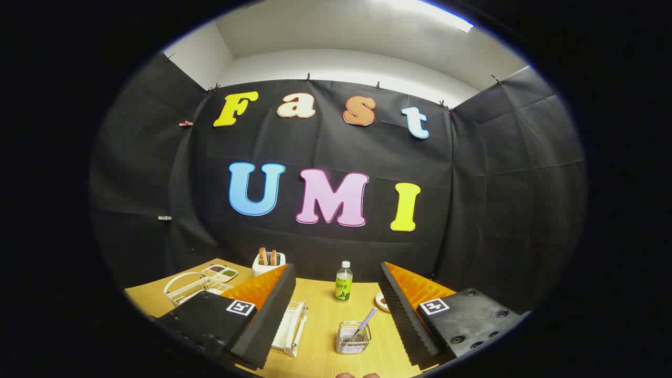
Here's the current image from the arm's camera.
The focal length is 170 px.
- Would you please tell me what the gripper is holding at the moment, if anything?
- Nothing, the gripper is empty.
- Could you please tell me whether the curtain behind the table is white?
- No, the curtain behind the table is black.
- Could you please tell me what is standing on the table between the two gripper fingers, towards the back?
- It is a bottle with a green label and a white cap.
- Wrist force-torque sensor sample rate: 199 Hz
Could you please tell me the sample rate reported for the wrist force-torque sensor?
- 199 Hz
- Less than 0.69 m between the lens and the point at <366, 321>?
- Yes.
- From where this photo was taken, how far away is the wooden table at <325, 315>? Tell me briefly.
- Estimated at 0.459 m.
